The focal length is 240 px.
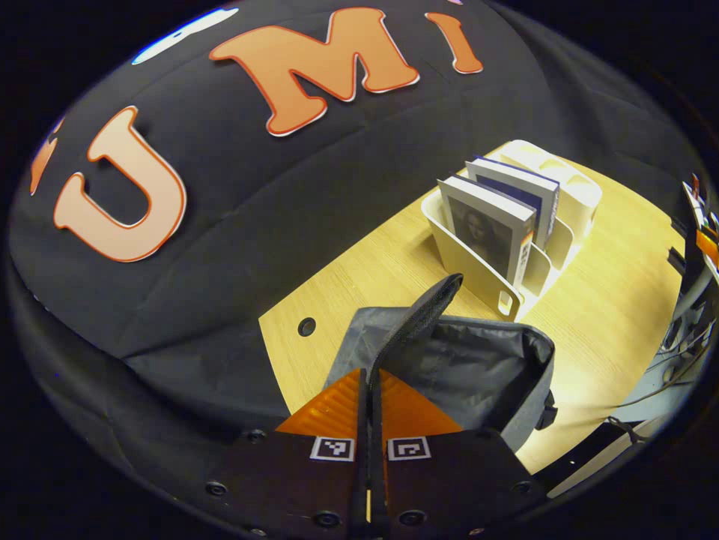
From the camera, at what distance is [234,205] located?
0.408m

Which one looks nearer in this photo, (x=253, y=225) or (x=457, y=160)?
(x=253, y=225)

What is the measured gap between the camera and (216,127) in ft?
0.930

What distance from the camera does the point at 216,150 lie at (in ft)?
1.031

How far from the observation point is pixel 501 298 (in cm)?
37.9

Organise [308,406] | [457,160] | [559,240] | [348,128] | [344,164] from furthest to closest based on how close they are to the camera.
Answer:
[457,160] > [344,164] > [348,128] > [559,240] > [308,406]

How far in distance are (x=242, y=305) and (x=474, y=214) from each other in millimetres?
604

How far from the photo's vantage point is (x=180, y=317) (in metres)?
0.496

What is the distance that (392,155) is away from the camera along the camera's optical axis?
514 mm

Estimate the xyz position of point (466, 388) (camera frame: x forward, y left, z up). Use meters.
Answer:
(0.319, -0.175, -0.220)

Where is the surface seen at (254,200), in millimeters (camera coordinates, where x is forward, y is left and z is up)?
(427, 210, 157)

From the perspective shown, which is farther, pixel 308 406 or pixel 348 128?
pixel 348 128

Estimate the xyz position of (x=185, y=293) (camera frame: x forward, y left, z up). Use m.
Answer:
(0.469, 0.424, -0.063)

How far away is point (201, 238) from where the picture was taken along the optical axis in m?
0.413

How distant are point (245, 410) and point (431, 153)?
113.4cm

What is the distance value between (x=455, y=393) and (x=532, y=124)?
1.145 meters

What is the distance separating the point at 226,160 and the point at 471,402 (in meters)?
0.624

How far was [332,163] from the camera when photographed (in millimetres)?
458

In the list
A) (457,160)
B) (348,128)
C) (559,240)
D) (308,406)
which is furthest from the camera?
(457,160)

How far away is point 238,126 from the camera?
304mm

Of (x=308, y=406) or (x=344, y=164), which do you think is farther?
(x=344, y=164)

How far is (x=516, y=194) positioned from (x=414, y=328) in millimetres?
315

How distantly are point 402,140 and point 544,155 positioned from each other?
1.139 ft
